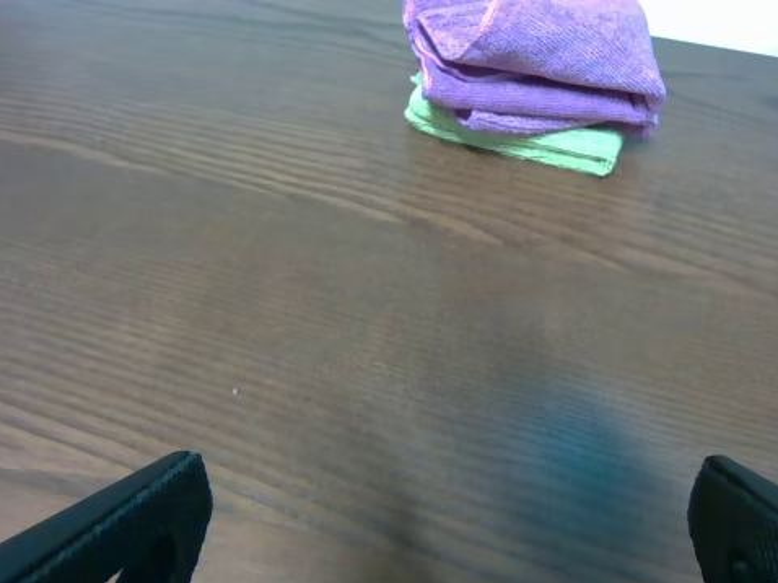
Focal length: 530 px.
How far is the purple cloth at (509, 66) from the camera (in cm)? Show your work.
Physical span: about 14.3 cm
Edge pixels: (420, 66), (656, 66)
Apparent span = 656 - 420 = 236 px
Depth = focal length * physical span / apparent span = 530 * 14.3 / 236 = 32.1 cm
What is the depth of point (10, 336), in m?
0.25
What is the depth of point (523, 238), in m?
0.32
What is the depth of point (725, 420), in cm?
24.6
